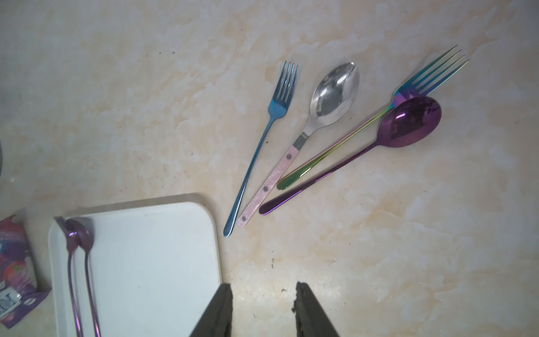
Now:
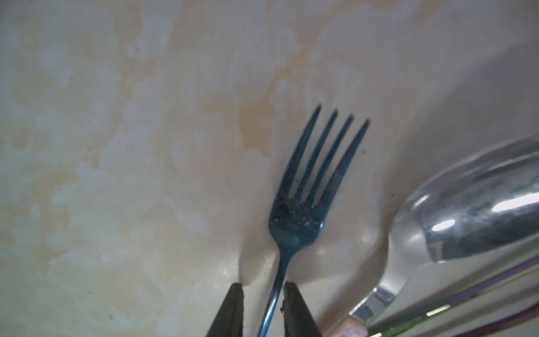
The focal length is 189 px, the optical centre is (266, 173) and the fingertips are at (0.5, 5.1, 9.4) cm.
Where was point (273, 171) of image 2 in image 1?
[273, 88]
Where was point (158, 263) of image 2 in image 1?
[222, 125]
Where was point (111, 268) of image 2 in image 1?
[202, 127]
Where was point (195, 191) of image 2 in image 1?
[244, 95]
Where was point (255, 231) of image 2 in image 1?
[263, 112]
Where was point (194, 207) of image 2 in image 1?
[243, 101]
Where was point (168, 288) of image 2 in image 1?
[222, 139]
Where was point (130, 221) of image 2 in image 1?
[217, 106]
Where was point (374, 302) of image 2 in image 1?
[300, 138]
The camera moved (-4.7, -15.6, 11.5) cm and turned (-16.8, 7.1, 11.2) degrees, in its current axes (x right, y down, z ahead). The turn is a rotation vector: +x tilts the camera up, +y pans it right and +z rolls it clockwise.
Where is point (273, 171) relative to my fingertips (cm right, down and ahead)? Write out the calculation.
Same point in image 1: (273, 88)
Lens distortion: small, but non-square pixels can throw off triangulation
Estimated depth ≈ 8.0 cm
Right of the camera = (x - centre x) · depth / focal length = (273 - 266) · 8.0 / 189 = 0.3 cm
Down from the camera = (y - centre y) · depth / focal length = (171 - 173) · 8.0 / 189 = -0.1 cm
Offset = (right, down, depth) - fingertips = (0.3, -0.1, 8.0) - (0.5, 5.1, 9.4) = (-0.2, -5.2, -1.4) cm
Would closing now pinch that exact spot? no
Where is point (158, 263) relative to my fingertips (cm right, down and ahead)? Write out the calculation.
Same point in image 1: (222, 125)
Lens distortion: small, but non-square pixels can throw off triangulation
Estimated depth ≈ 10.0 cm
Right of the camera ≈ -5.8 cm
Down from the camera ≈ 4.5 cm
Offset = (right, down, depth) - fingertips = (-5.8, 4.5, 10.0) - (0.5, 5.1, 9.4) = (-6.3, -0.6, 0.6) cm
Would closing now pinch that exact spot? no
